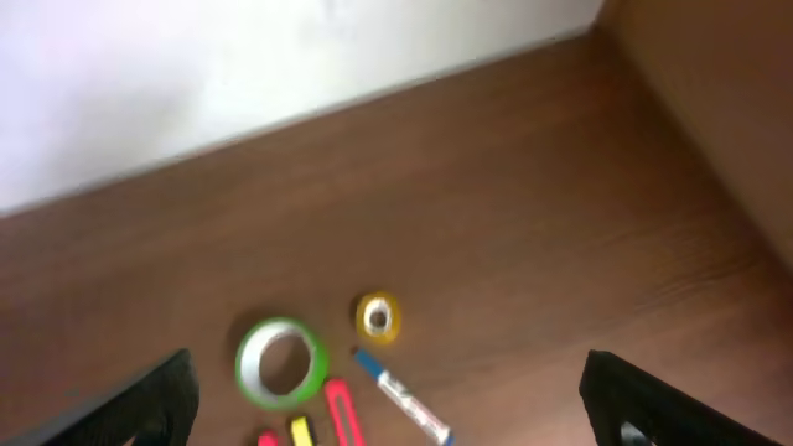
Q1. How far must the end effector move forward until its tips are level with the green roll (inches)? Just the number.
A1. 11

Q2. Before grasping the green roll, should you move the gripper right? Reply YES or NO.
A2. NO.

